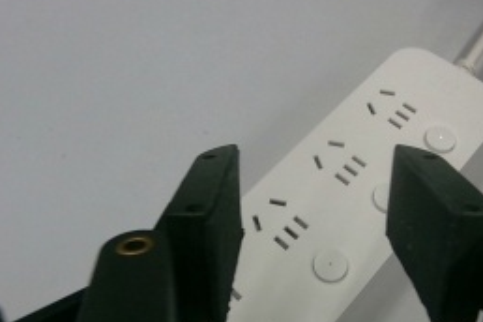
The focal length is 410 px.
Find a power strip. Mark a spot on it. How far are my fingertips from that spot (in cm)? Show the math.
Where the fingertips would meet: at (306, 179), depth ≈ 10.8 cm
Power strip: at (313, 255), depth ≈ 17.6 cm
Forward = object depth - fingertip depth = 17.6 - 10.8 = 6.8 cm
Right of the fingertips ≈ 0.6 cm
Down from the fingertips ≈ 3.0 cm
Straight-line distance = √(forward² + right² + down²) = √(6.8² + 0.6² + 3.0²) = 7.5 cm
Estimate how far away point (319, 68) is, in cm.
26.2
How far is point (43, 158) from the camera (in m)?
0.24
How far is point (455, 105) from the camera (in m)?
0.21
